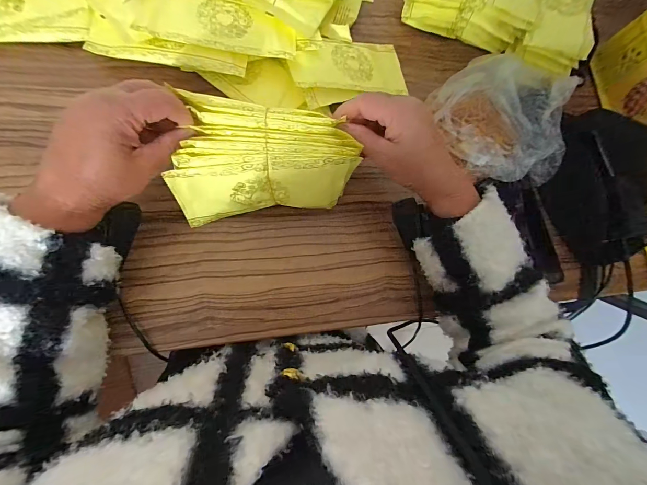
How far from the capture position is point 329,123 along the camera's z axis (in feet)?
1.02

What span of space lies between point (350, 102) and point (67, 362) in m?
0.33

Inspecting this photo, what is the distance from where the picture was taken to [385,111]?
0.949 ft

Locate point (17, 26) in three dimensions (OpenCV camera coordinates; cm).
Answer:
(-33.8, -23.9, 34.2)

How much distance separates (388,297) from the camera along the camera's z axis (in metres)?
0.38

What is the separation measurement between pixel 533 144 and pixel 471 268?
0.22 metres

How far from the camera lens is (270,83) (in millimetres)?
388

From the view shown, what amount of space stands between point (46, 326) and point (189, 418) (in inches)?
5.30

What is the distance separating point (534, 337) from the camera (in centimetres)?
31.1

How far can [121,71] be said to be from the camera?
0.36 m

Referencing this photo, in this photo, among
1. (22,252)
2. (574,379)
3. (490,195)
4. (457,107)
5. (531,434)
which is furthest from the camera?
(457,107)

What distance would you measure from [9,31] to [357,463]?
534 millimetres

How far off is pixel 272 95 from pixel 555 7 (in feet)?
1.36

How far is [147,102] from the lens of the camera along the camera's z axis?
0.801 feet

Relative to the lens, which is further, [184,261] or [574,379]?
[184,261]

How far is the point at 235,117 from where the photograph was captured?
0.29m

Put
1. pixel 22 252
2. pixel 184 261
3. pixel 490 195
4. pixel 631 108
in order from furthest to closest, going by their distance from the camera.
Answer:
pixel 631 108 → pixel 184 261 → pixel 490 195 → pixel 22 252

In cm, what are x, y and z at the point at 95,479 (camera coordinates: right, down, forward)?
(-11.2, 11.7, 15.3)

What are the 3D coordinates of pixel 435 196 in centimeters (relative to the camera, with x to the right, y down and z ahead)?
(11.1, -4.6, 30.8)

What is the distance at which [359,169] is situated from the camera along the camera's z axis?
14.33 inches

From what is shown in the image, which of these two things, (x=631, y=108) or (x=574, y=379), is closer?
(x=574, y=379)

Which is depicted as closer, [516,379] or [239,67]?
[516,379]

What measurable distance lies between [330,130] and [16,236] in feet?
0.86
